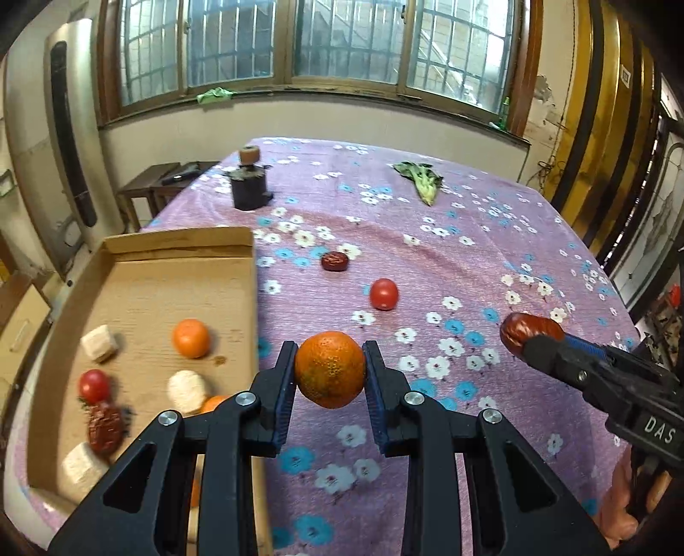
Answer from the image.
From the green leafy vegetable seen at (x=421, y=180), in which camera directions and by how much does the orange tangerine seen at (x=329, y=368) lie? Left/right, up/down, forward/back please. Use metres. Use signs: + is right and up and forward.

(-0.181, -0.229, -0.370)

Which way must the cardboard tray seen at (x=179, y=248) move to be centred horizontally in the photo, right or left?

right

Considering the location of the small tomato seen at (x=383, y=293), what displacement along the camera's left/right, up/down and forward/back would the dark jar seen at (x=249, y=188) need to reach it? Use metres. Use signs: + is right and up and forward.

(0.167, -0.146, -0.111)

i need to know: does the orange tangerine go farther from the camera or closer to the camera when it's moved to the cardboard tray seen at (x=179, y=248)?

farther

Does the small tomato seen at (x=383, y=293) have a width below 0.01 metres? (yes/no)

No

I need to know whether the orange tangerine is narrow enough for fingers that open to 0.04 metres. Is it? (yes/no)

Yes

